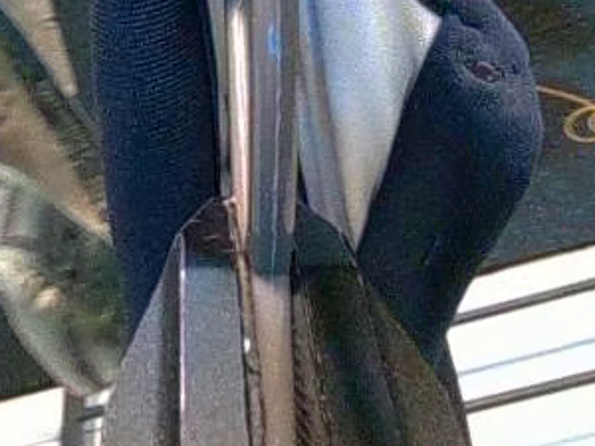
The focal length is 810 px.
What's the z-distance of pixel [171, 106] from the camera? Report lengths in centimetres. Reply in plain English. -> I'd estimate 11.3 cm.
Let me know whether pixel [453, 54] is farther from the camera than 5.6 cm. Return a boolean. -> true
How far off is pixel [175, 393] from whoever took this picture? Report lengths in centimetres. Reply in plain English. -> About 7.4 cm from the camera.
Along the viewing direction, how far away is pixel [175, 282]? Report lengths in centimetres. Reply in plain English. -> It's 8.4 cm away.
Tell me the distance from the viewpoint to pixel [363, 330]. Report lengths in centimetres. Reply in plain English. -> Somewhere near 8.0 cm.
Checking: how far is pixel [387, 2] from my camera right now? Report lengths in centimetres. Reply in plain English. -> 11.8 cm, roughly.
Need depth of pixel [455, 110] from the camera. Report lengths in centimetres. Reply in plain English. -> Pixel [455, 110] sits about 12.0 cm away.
